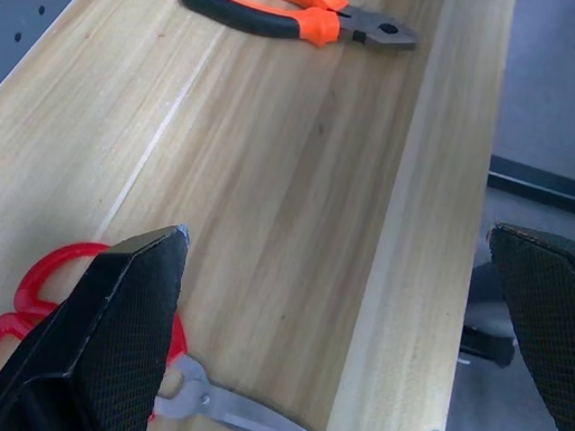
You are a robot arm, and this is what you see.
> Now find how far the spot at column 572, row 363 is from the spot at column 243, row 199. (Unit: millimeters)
184 mm
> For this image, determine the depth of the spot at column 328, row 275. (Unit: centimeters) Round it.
Maybe 22 cm.
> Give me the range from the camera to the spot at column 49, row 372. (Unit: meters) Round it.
Looks like 0.06 m.
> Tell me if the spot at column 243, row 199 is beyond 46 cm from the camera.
No.
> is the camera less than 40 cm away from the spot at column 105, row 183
Yes.
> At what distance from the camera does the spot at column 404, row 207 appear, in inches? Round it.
9 in.
